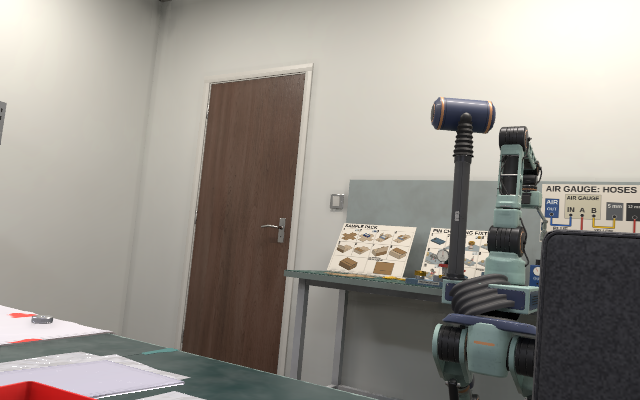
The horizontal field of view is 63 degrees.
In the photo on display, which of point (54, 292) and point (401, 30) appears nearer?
point (401, 30)

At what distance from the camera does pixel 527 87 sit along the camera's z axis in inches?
100.04

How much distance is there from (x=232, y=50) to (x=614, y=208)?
8.329ft

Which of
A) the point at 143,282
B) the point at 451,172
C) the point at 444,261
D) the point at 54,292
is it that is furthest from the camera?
the point at 143,282

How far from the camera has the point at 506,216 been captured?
5.700ft

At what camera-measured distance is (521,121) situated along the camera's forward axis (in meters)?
2.535

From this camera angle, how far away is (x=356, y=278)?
87.54 inches

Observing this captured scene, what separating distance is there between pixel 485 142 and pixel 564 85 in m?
0.440

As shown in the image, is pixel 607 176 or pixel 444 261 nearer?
pixel 444 261

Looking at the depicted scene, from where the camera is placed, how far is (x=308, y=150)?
3.150 metres

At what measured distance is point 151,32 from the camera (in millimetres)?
3936

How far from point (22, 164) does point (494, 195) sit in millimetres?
2724

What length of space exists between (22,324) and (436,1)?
105.27 inches

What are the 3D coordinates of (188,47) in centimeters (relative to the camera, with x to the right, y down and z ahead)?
(-96.6, -112.0, 380.4)

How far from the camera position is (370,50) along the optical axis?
3.019 m

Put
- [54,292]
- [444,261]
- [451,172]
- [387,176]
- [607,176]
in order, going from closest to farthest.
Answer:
1. [444,261]
2. [607,176]
3. [451,172]
4. [387,176]
5. [54,292]

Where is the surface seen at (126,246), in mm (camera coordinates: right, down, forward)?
(-1418, 341, 3794)

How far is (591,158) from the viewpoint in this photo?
235.8cm

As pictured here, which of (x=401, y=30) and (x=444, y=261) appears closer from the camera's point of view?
(x=444, y=261)

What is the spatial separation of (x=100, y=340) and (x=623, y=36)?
2.534 metres

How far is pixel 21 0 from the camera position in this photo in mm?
3098

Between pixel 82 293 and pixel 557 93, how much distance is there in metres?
3.137

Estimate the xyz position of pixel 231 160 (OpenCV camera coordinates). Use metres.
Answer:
(-0.591, -0.264, 3.456)
